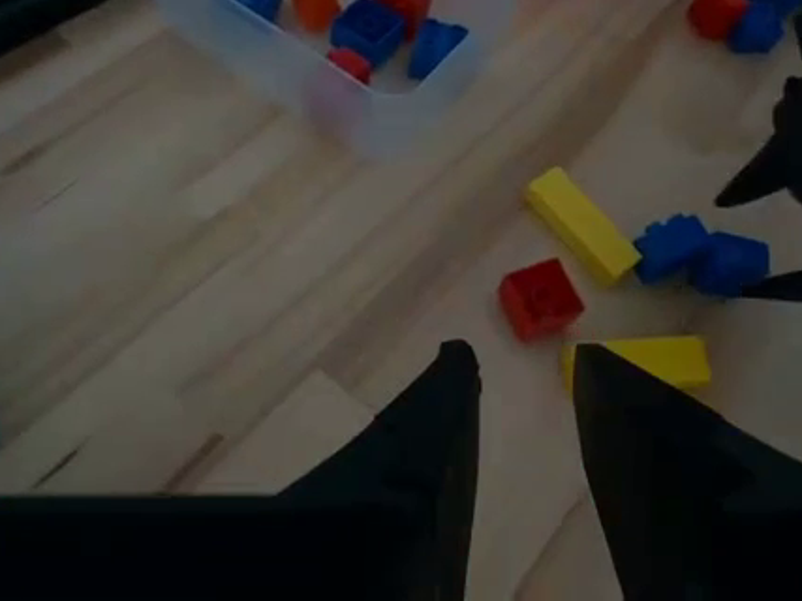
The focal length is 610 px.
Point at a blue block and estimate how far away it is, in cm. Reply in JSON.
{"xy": [369, 25], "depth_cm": 36.4}
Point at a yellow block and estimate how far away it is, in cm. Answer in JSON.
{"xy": [570, 213], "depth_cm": 34.2}
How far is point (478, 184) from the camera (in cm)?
35.6
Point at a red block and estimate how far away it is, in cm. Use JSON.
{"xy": [539, 301], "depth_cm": 30.4}
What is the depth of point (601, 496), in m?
0.090
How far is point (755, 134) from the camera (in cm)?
41.8
